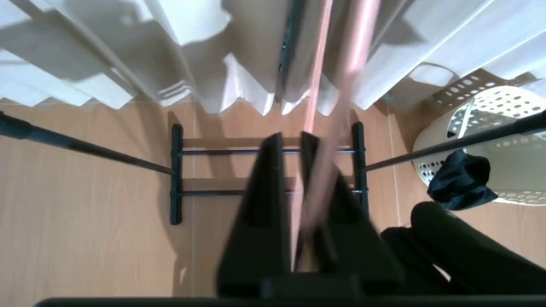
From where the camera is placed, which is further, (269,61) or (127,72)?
(127,72)

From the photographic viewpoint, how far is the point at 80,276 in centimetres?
105.8

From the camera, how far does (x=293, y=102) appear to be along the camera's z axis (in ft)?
3.481

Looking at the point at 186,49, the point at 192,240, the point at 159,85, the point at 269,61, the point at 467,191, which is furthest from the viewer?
the point at 192,240

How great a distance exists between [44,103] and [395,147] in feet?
4.871

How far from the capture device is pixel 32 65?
804mm

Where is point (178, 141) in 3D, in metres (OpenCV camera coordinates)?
(-0.373, -0.045, 1.134)

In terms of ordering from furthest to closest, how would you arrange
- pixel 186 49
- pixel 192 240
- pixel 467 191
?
pixel 192 240 → pixel 467 191 → pixel 186 49

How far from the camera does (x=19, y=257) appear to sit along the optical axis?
1062 millimetres

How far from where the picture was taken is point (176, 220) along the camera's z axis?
108.2cm

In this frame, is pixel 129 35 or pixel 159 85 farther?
pixel 159 85

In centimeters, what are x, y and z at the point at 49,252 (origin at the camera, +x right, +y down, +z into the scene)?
(-85.7, 38.7, 106.9)

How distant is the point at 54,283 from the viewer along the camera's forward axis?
105.0 cm

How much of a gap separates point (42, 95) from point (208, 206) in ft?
2.557

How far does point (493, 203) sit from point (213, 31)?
127.7 cm

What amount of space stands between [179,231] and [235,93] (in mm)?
588

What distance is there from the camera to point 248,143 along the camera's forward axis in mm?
1165

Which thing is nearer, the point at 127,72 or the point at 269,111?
the point at 127,72

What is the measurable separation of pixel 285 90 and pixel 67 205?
97.0 cm

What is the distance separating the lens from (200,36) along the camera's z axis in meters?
0.626

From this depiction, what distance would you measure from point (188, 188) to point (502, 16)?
109.4 cm

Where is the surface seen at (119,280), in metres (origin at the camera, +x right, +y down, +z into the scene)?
(-0.582, 0.489, 1.062)

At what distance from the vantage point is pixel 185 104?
1.183 metres
